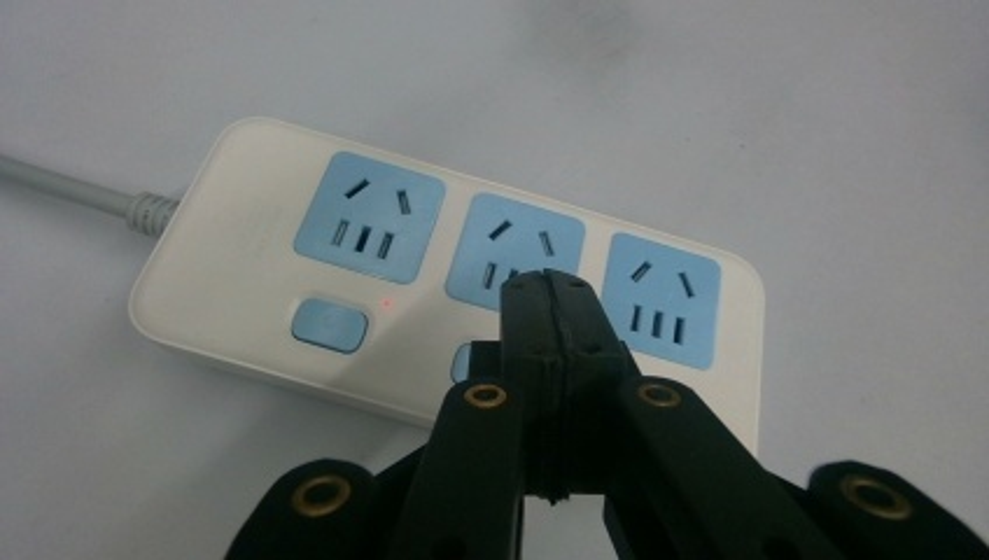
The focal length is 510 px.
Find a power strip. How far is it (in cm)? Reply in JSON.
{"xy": [341, 250], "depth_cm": 13.6}
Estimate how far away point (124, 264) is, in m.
0.156
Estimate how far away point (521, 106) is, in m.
0.198
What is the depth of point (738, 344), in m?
0.142
